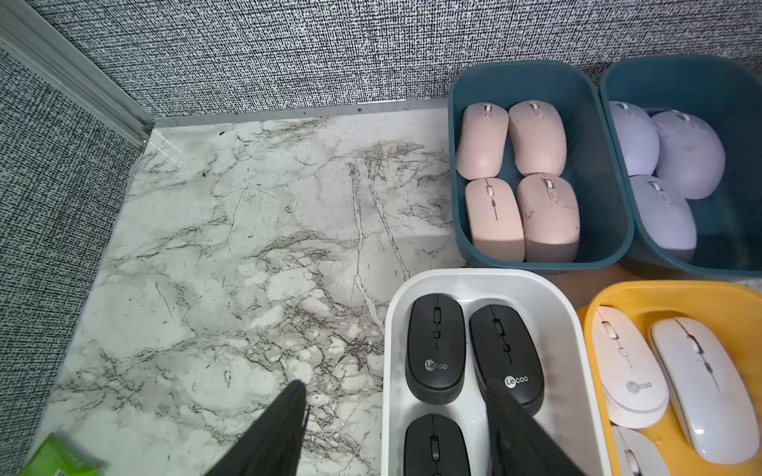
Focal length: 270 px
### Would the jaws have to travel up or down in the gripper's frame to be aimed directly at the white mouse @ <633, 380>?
down

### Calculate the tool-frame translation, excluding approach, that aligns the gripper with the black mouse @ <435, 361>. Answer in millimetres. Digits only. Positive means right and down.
(42, 110)

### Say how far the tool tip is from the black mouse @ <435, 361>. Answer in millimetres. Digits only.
160

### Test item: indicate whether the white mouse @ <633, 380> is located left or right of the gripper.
right

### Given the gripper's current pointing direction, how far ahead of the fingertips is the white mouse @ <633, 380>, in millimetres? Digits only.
91

